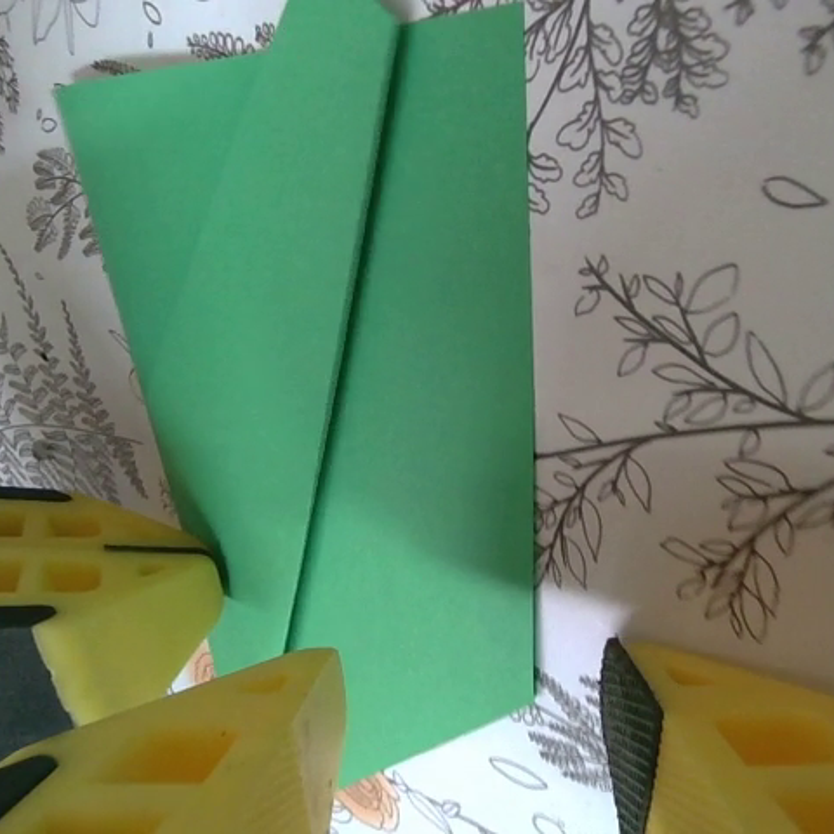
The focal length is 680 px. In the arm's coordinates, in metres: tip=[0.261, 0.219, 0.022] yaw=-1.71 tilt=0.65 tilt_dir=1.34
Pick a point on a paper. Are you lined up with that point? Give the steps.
Paper: at (376, 350)
Spot straight below the gripper: (524, 628)
Offset right in the picture ≈ -0.025 m
Offset up in the picture ≈ 0.040 m
Picture right, in the arm's axes = (cos(yaw), sin(yaw)) = (cos(-1.71), sin(-1.71)) = (-0.139, -0.990)
Picture up, in the arm's axes = (-sin(yaw), cos(yaw)) = (0.990, -0.139)
Move = offset right · picture right + offset up · picture up = -0.025 · (-0.139, -0.990) + 0.040 · (0.990, -0.139) = (0.043, 0.019) m
Target = tip + move = (0.261, 0.219) + (0.043, 0.019) = (0.304, 0.238) m
Distance to move = √(0.043² + 0.019²) = 0.047 m
Lined up (within 0.02 m)? 0.047 ≥ 0.02, so no
